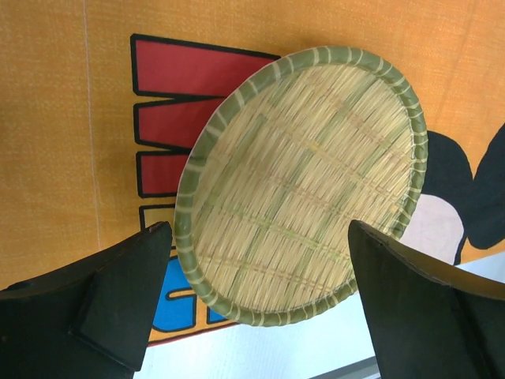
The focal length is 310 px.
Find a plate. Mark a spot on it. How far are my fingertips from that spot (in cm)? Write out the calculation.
Where the fingertips would meet: at (258, 229), depth ≈ 14.9 cm
Plate: at (300, 174), depth ≈ 18.7 cm
Ahead = object depth − fingertip depth = 18.7 − 14.9 = 3.8 cm
Right of the fingertips ≈ 2.5 cm
Down from the fingertips ≈ -2.9 cm
Straight-line distance = √(ahead² + right² + down²) = √(3.8² + 2.5² + (-2.9)²) = 5.4 cm
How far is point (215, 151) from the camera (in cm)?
15.7
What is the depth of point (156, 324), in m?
0.189
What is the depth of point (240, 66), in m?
0.153
